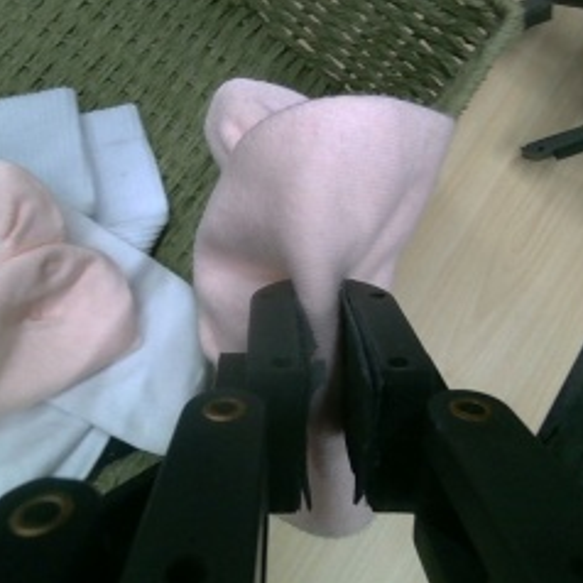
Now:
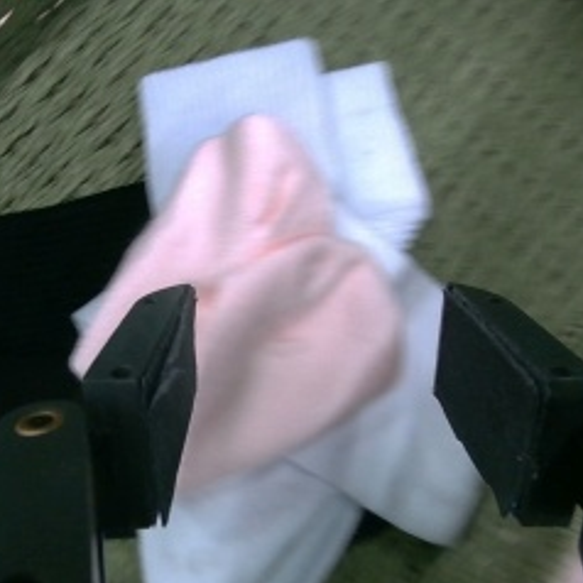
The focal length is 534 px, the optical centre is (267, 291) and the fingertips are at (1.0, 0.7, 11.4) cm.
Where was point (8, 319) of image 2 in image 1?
out of view
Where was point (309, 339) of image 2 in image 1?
[57, 317]
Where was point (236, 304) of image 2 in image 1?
out of view
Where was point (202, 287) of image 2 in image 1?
out of view
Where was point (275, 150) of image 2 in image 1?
[13, 186]
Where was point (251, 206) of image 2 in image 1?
out of view
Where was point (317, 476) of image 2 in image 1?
[71, 414]
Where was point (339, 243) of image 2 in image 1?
[71, 249]
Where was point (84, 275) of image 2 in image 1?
out of view
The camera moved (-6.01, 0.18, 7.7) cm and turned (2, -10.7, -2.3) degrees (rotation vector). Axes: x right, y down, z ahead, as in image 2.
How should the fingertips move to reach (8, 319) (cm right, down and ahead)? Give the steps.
In image 1: out of view, so can't triangulate
Depth by eye ≈ 18.8 cm
Right of the camera = (x - centre x) · depth / focal length = (8 - 267) · 18.8 / 534 = -9.1 cm
Down from the camera = (y - centre y) · depth / focal length = (319 - 291) · 18.8 / 534 = 1.0 cm
From the fingertips = (right, down, depth) - fingertips = (-9.1, 1.0, 18.8) - (1.0, 0.7, 11.4) = (-10.1, 0.3, 7.4) cm
Between the fingers? no
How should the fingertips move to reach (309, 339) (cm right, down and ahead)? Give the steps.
In image 1: (57, 317)
Lens distortion: small
With the camera's turn undone = (57, 317) rotated by (-2, 10.7, 2.3) degrees = (164, 328)
Shift in x = 164 - 309 = -145 px
Pixels from centre = 164 - 267 = -103 px
Depth = (focal length · move right - pixels from centre · move ahead) / shift = (534 · (-6.01) - (-103) · 7.7) / (-145) = (-3209.34 - (-793.1)) / (-145) = -2416.24 / (-145) = 16.7 cm
Right of the camera = (x - centre x) · depth / focal length = (309 - 267) · 16.7 / 534 = 1.3 cm
Down from the camera = (y - centre y) · depth / focal length = (339 - 291) · 16.7 / 534 = 1.5 cm
From the fingertips = (right, down, depth) - fingertips = (1.3, 1.5, 16.7) - (1.0, 0.7, 11.4) = (0.3, 0.8, 5.3) cm
Between the fingers? no
